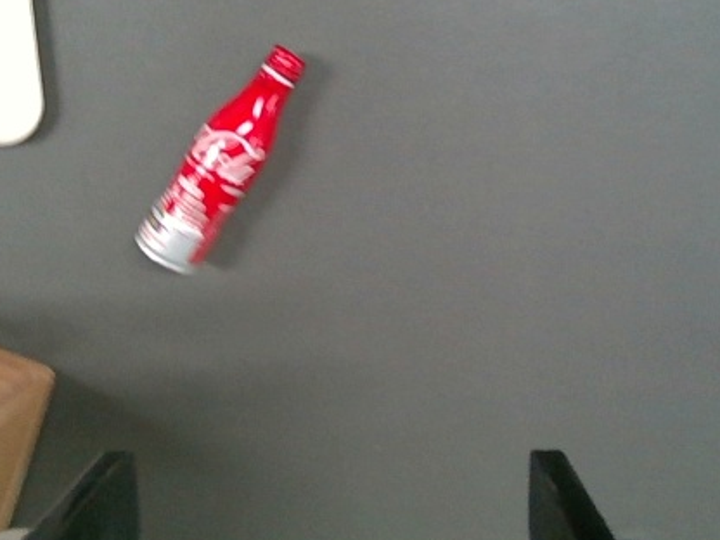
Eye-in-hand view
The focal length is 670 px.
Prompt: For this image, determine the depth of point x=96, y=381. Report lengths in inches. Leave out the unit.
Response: 22.7

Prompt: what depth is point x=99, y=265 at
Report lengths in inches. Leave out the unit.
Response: 21.7

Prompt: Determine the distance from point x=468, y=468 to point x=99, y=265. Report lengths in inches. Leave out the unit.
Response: 14.2

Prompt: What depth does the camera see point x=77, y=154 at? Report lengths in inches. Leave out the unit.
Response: 20.9

